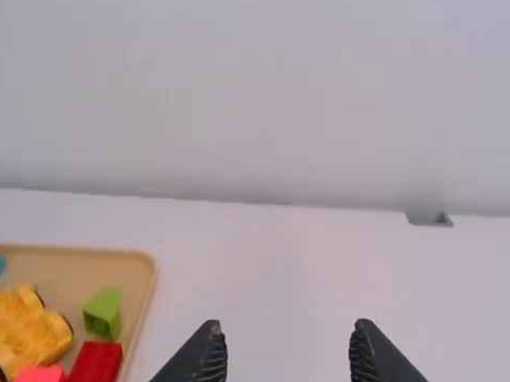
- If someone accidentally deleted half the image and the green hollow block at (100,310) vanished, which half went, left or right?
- Left
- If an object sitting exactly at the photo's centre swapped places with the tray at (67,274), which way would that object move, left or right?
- Left
